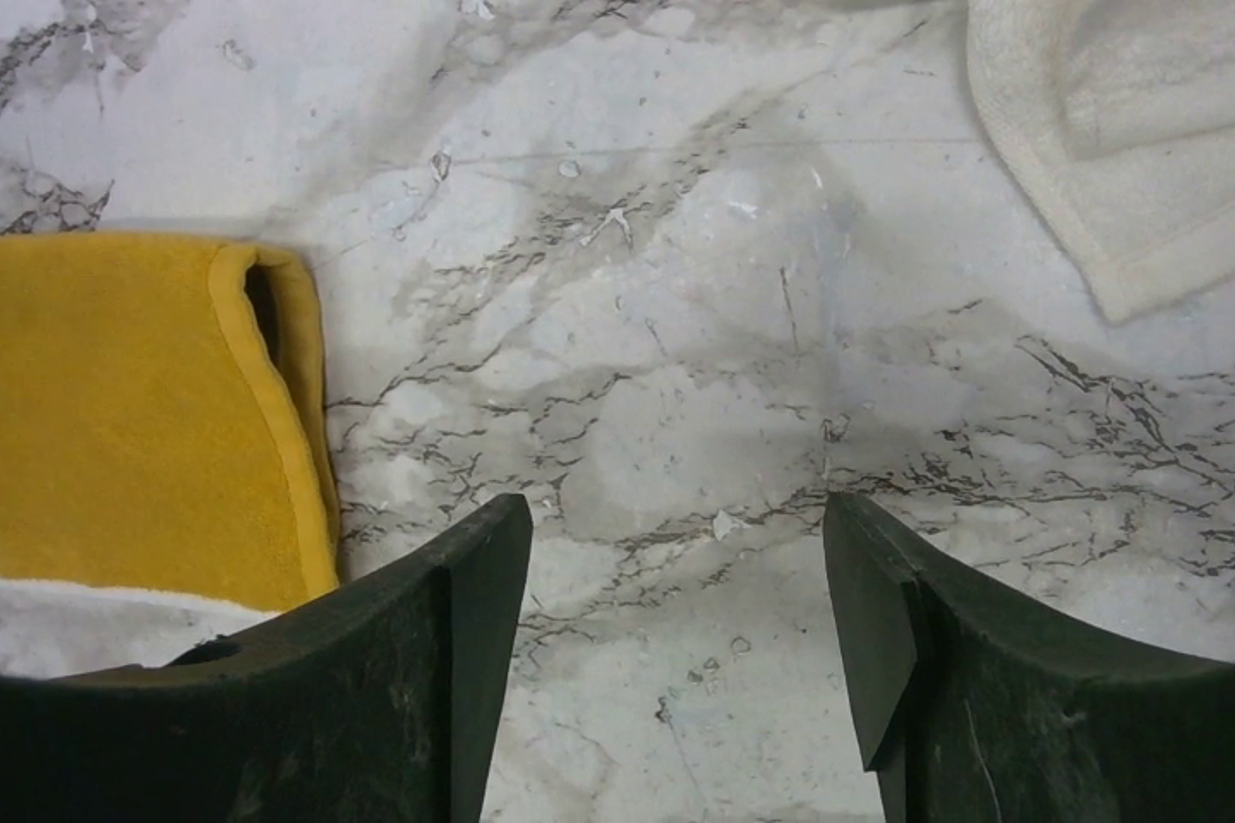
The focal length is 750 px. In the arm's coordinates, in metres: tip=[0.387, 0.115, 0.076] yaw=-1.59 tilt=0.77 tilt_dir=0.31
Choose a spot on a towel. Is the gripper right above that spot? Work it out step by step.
Towel: at (1208, 124)
Spot straight below the gripper: (751, 449)
Gap right in the picture: about 0.105 m
Gap up in the picture: about 0.079 m
Picture right, in the arm's axes = (cos(yaw), sin(yaw)) = (cos(-1.59), sin(-1.59)) = (-0.019, -1.000)
Picture up, in the arm's axes = (-sin(yaw), cos(yaw)) = (1.000, -0.019)
Move = gap right * picture right + gap up * picture up = 0.105 * (-0.019, -1.000) + 0.079 * (1.000, -0.019) = (0.077, -0.107) m
Target = tip + move = (0.387, 0.115) + (0.077, -0.107) = (0.464, 0.008) m
Length of the move = sqrt(0.077^2 + (-0.107)^2) = 0.132 m
Lined up (within 0.02 m)? 0.132 >= 0.02, so no
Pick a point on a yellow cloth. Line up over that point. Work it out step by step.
Yellow cloth: at (158, 472)
Spot straight below the gripper: (751, 449)
Gap right in the picture: about -0.211 m
Gap up in the picture: about -0.017 m
Picture right, in the arm's axes = (cos(yaw), sin(yaw)) = (cos(-1.59), sin(-1.59)) = (-0.019, -1.000)
Picture up, in the arm's axes = (-sin(yaw), cos(yaw)) = (1.000, -0.019)
Move = gap right * picture right + gap up * picture up = -0.211 * (-0.019, -1.000) + (-0.017) * (1.000, -0.019) = (-0.013, 0.211) m
Target = tip + move = (0.387, 0.115) + (-0.013, 0.211) = (0.374, 0.326) m
Length of the move = sqrt((-0.013)^2 + 0.211^2) = 0.211 m
Lined up before the move (within 0.02 m)? 0.211 >= 0.02, so no
